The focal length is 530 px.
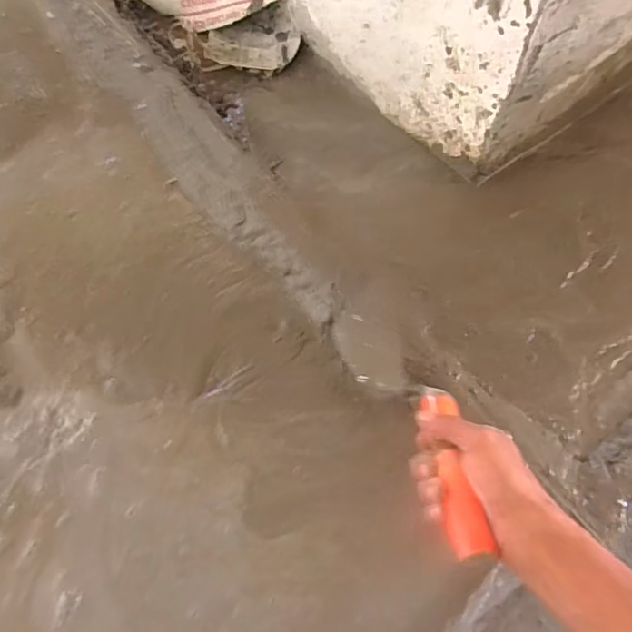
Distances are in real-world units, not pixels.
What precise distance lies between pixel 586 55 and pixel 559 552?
0.551m

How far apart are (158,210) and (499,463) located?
1.697 ft

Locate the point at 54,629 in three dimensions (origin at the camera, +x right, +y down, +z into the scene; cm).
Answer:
(-24.4, 29.5, 51.6)

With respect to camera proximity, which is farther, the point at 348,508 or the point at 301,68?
the point at 301,68

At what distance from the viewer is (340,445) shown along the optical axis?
0.568 metres

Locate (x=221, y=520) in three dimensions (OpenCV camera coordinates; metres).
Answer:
(-0.095, 0.207, 0.544)

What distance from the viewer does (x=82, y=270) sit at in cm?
65.6

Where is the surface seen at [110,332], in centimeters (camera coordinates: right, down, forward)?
(-23.7, 1.9, 63.0)

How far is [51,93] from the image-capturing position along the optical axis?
75.9 centimetres

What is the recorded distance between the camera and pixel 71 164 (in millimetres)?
718

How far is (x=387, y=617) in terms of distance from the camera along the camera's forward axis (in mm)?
509

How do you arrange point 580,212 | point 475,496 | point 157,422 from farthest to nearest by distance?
point 580,212, point 157,422, point 475,496

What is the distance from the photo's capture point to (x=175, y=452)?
578 millimetres

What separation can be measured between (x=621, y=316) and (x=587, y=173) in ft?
0.709

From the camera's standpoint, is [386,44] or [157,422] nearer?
[157,422]

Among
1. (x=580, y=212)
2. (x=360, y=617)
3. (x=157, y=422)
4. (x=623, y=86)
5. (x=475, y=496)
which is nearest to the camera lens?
(x=475, y=496)

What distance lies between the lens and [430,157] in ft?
2.294

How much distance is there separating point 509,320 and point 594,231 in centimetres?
17.6

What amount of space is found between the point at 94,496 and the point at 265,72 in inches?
24.82

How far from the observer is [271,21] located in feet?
2.823

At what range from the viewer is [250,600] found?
0.517 metres

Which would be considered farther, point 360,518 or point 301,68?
point 301,68

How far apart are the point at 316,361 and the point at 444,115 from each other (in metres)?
0.344
